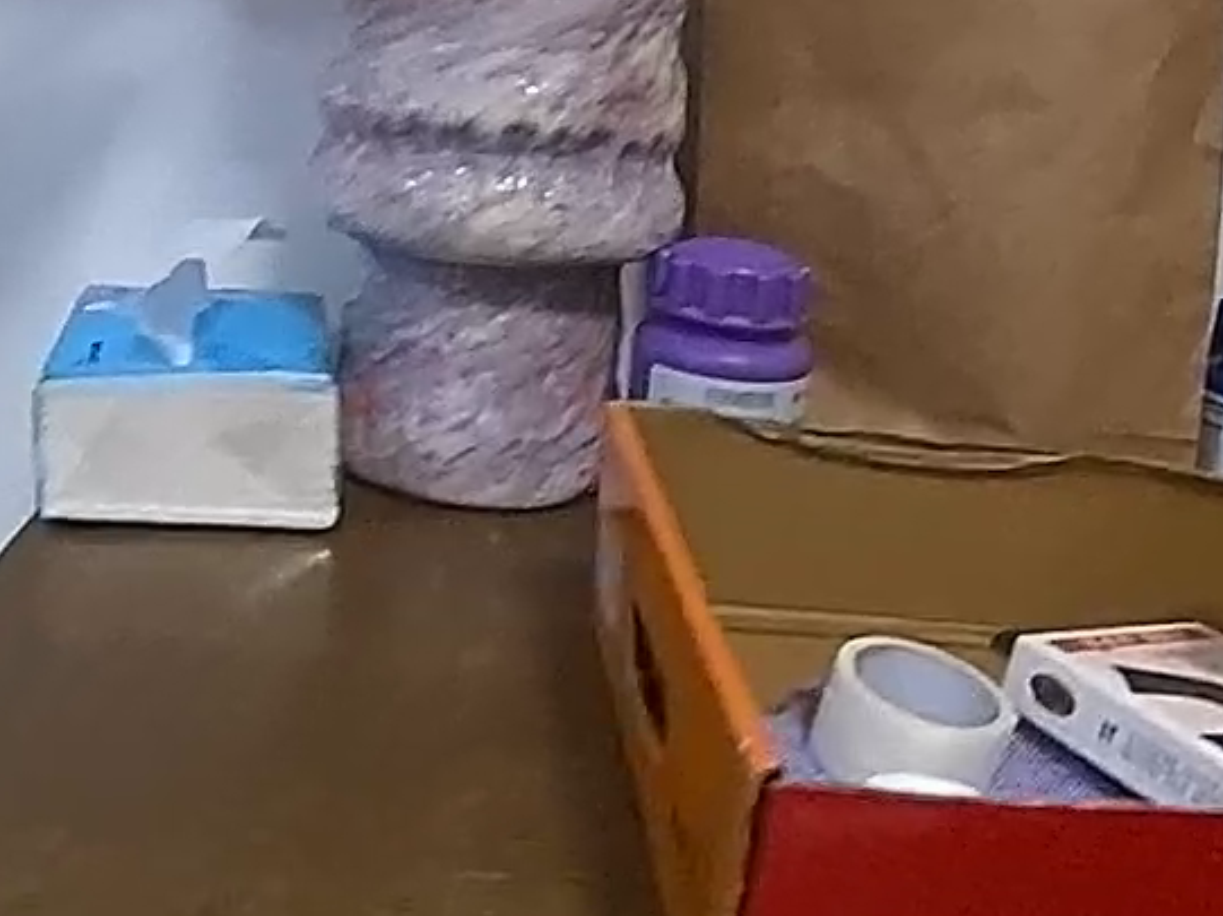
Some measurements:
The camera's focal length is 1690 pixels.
Should a rope on the tape roll at [900, 713] be pulled rightwards to centre it in the frame? Answer: no
Would cropping away the right half of this picture keep the tape roll at [900, 713] in view? Answer: no
